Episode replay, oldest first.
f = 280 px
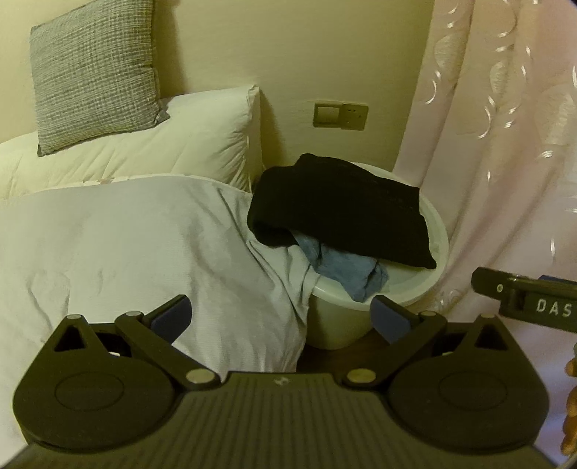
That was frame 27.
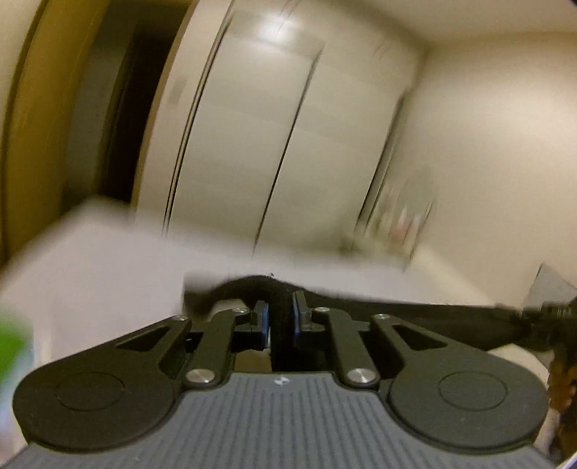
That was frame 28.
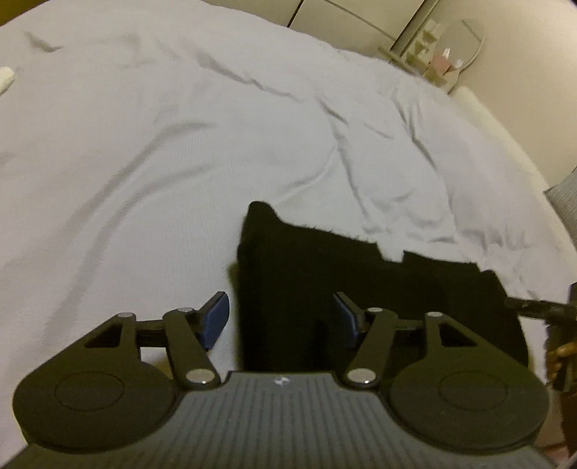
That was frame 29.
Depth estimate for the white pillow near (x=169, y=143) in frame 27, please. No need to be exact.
approximately 0.56 metres
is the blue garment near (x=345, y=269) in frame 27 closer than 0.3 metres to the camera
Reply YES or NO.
NO
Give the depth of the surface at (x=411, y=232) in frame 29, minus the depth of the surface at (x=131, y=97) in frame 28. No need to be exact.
-1.97 metres
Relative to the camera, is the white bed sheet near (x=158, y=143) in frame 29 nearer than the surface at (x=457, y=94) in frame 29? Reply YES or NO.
YES
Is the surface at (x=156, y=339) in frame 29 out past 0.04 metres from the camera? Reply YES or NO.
YES
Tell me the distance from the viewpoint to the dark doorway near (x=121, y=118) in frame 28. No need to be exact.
approximately 2.44 metres
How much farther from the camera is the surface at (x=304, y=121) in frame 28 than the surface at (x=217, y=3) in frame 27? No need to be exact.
1.63 metres
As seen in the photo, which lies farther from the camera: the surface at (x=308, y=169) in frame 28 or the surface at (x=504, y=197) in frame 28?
the surface at (x=308, y=169) in frame 28
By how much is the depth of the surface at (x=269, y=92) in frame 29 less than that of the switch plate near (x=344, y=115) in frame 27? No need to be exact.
0.31 metres
